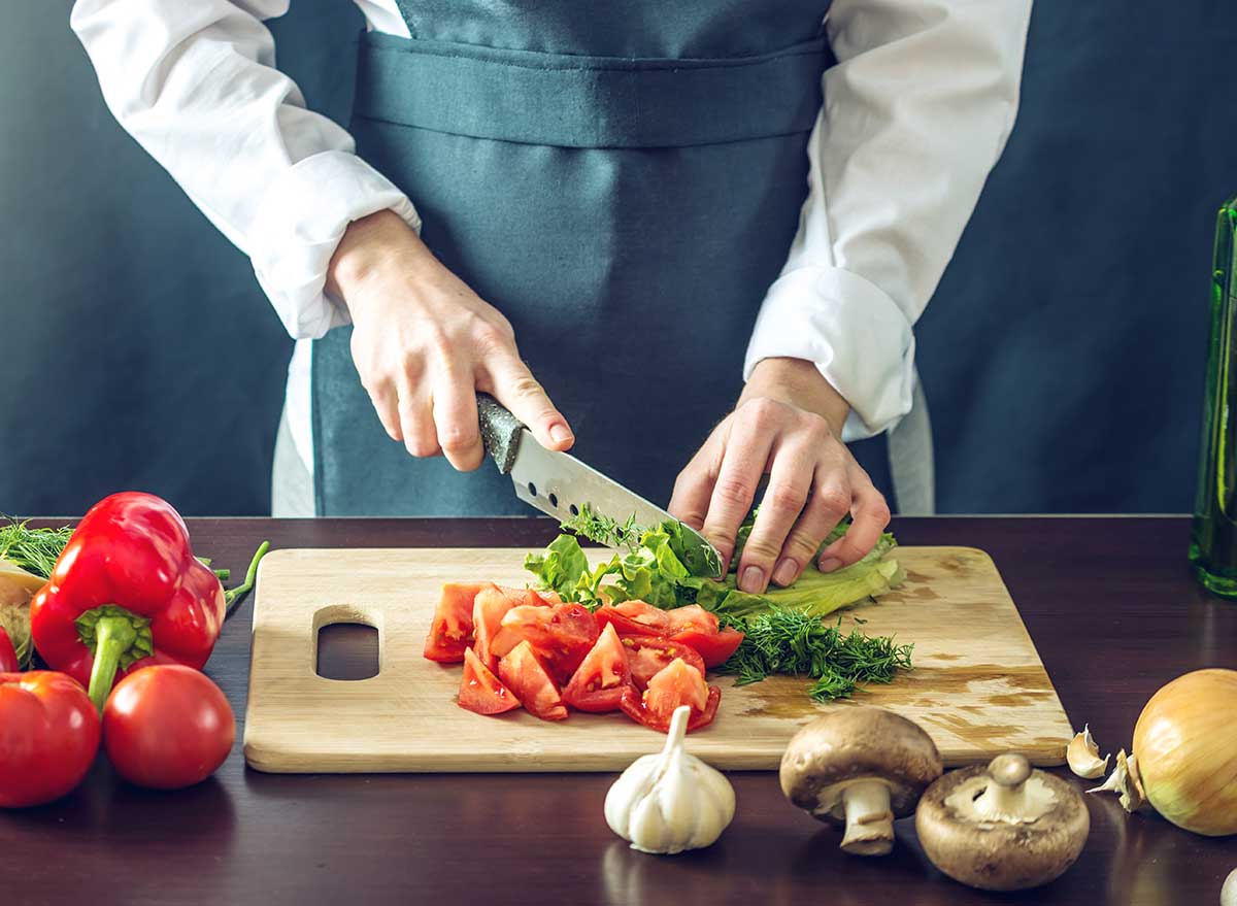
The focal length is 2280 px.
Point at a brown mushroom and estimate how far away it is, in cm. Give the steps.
Pixel: (1002, 825)
Opposite edges: (915, 821), (1090, 827)
Apparent size = √((1090 - 915)² + (827 - 821)²) = 175 px
Real size ≈ 7.7 cm
Distance = focal length × real size / apparent size = 2280 × 7.7 / 175 = 100.3 cm
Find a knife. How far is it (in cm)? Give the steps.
Pixel: (575, 482)
Opposite edges: (481, 429), (722, 569)
Apparent size = √((722 - 481)² + (569 - 429)²) = 279 px
Real size ≈ 16.0 cm
Distance = focal length × real size / apparent size = 2280 × 16.0 / 279 = 130.8 cm
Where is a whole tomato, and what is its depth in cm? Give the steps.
Pixel: (167, 727)
Opposite edges: (103, 731), (235, 723)
Apparent size = √((235 - 103)² + (731 - 723)²) = 132 px
Real size ≈ 6.3 cm
Distance = focal length × real size / apparent size = 2280 × 6.3 / 132 = 108.8 cm
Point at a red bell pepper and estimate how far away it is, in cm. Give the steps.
Pixel: (126, 596)
Opposite edges: (67, 672), (184, 522)
Apparent size = √((184 - 67)² + (672 - 522)²) = 190 px
Real size ≈ 9.6 cm
Distance = focal length × real size / apparent size = 2280 × 9.6 / 190 = 115.2 cm
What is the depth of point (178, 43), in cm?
142.0
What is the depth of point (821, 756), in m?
1.018
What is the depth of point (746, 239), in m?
1.484
